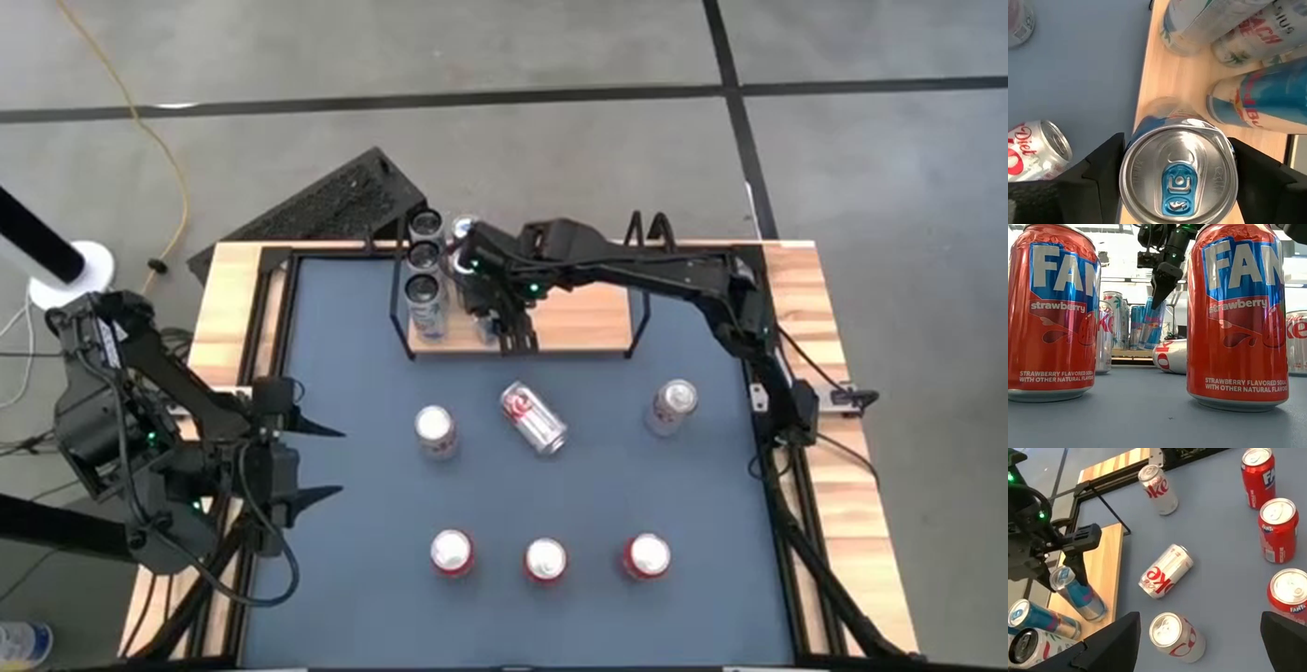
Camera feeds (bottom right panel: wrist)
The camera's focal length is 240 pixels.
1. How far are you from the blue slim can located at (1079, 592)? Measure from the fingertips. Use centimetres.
36.1 cm
